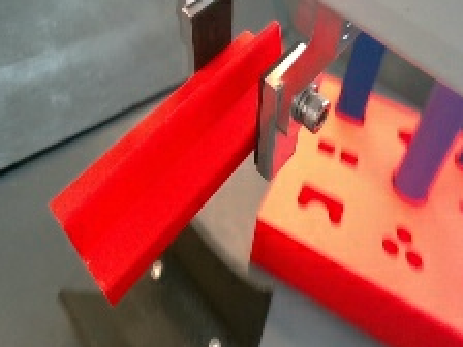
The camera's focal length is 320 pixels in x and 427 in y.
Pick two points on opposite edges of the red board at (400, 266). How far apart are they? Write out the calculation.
Real size: about 18.5 cm
Opposite edges: (362, 327), (461, 169)
Apparent size = sqrt((461 - 362)^2 + (327 - 169)^2) = 186 px
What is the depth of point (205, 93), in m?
0.13
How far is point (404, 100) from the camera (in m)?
0.51
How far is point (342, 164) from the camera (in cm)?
33.6
